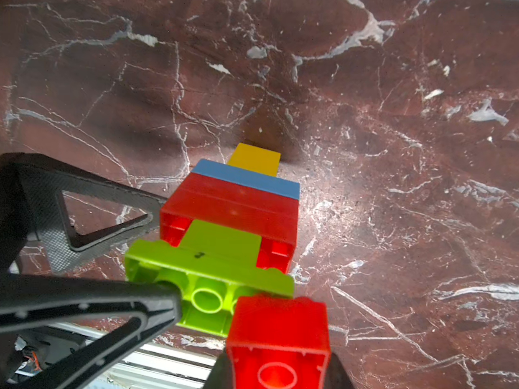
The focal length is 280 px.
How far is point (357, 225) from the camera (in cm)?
23.6
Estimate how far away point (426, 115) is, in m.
0.192
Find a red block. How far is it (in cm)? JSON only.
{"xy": [278, 339], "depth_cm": 8.7}
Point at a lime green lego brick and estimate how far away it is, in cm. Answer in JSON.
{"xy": [211, 280], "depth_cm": 10.7}
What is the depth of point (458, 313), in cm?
26.6
